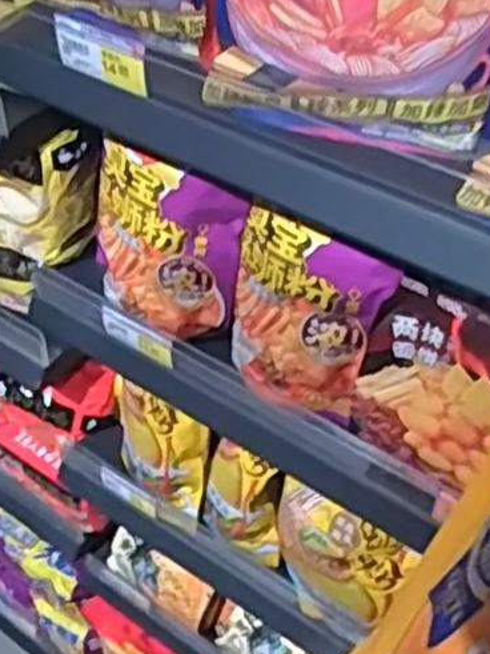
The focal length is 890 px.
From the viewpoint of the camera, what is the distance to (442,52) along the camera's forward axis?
20.30 inches

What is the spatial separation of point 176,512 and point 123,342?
25.0 centimetres

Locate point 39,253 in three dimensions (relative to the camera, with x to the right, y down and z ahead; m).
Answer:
(-0.202, -0.072, 0.859)

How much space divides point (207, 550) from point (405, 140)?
1.864 ft

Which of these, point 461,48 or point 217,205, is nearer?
point 461,48

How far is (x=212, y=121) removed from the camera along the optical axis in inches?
23.34

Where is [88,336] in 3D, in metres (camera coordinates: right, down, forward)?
(-0.153, 0.009, 0.858)

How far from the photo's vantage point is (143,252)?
73.1 centimetres

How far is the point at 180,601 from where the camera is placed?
45.51 inches

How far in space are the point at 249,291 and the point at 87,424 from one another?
1.404 ft

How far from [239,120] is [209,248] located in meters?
0.146

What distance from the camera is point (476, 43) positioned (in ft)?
1.683

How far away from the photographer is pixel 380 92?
0.540 metres

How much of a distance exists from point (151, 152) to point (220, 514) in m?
0.426

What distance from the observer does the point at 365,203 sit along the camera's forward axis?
0.577m

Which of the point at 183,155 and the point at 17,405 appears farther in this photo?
the point at 17,405

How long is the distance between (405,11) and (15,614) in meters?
1.274

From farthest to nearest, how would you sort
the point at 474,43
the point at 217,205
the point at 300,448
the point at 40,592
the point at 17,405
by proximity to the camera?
the point at 40,592 → the point at 17,405 → the point at 300,448 → the point at 217,205 → the point at 474,43

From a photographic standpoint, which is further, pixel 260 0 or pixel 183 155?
pixel 183 155

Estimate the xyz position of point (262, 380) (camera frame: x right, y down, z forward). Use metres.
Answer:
(0.014, 0.045, 0.753)

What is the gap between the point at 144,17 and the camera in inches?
24.86

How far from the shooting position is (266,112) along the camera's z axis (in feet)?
1.865

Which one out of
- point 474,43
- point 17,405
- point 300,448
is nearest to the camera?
point 474,43
